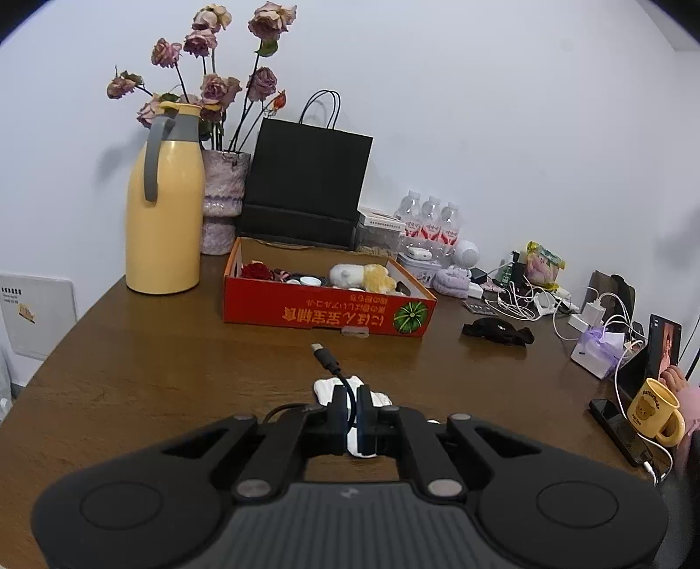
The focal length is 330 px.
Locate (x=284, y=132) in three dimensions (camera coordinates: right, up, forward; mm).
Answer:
(-140, 388, 599)

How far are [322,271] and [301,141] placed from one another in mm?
287

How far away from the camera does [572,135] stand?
0.784 meters

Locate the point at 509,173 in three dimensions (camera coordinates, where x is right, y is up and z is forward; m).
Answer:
(0.473, 0.426, 0.824)

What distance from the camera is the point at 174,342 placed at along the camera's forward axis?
0.366 m

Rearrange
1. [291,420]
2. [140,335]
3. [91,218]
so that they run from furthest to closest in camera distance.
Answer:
[91,218], [140,335], [291,420]

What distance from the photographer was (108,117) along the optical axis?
1.779 ft

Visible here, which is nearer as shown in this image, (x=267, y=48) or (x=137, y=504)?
(x=137, y=504)

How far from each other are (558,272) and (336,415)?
3.811 feet

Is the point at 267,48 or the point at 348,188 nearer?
the point at 267,48

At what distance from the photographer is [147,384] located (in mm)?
289

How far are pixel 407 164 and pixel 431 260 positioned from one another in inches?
10.31

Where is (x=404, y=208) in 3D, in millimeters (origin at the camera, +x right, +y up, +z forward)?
(141, 284, 819)

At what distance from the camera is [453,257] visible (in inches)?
34.37

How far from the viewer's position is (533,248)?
36.25 inches

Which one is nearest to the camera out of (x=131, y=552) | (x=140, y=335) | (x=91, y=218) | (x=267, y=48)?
(x=131, y=552)

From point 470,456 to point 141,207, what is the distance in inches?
19.90

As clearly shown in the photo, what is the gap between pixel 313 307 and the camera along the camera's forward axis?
454 millimetres

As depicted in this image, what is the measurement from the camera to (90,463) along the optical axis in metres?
0.183

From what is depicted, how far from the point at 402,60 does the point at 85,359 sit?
900 mm

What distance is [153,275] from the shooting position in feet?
1.448

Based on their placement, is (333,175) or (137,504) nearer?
(137,504)

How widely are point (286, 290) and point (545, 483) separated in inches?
15.97
